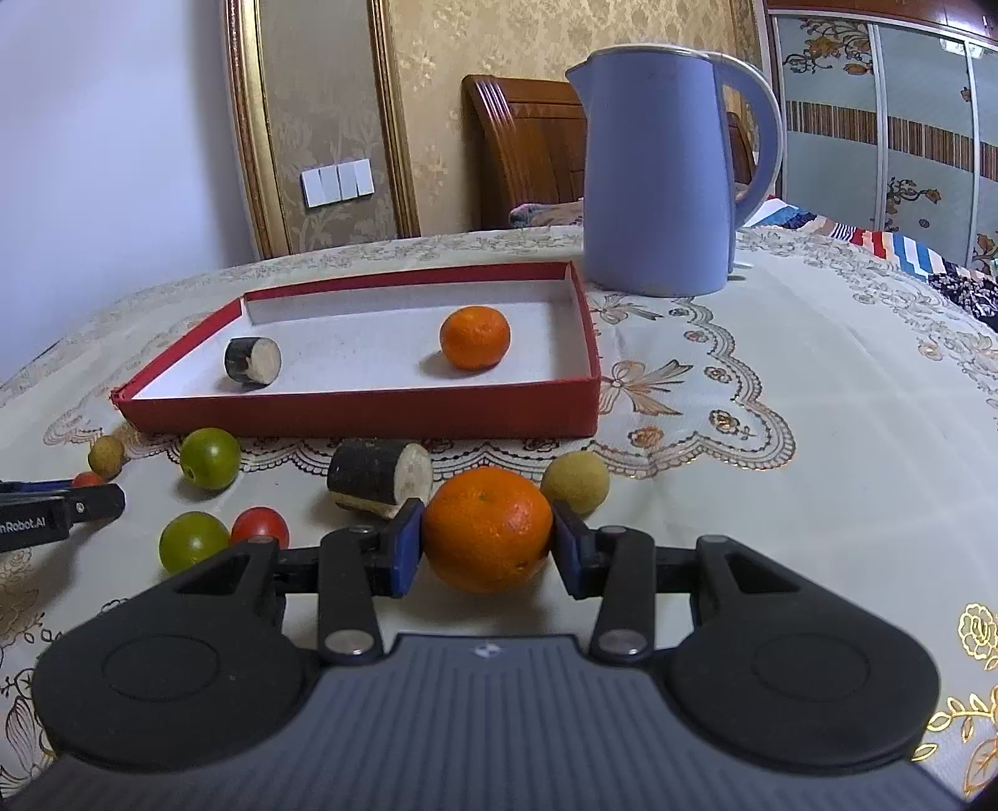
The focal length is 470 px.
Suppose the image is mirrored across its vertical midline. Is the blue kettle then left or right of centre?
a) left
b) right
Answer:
a
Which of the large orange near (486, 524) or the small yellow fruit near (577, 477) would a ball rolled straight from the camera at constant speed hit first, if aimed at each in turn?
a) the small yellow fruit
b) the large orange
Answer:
b
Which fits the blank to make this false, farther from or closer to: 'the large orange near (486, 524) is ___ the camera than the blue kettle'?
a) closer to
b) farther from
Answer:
b
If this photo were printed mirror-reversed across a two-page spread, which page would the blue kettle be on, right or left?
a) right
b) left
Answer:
b
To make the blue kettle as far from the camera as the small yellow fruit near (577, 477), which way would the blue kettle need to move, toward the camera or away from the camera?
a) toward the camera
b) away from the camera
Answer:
a
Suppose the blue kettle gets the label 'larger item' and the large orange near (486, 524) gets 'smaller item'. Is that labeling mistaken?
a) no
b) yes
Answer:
a
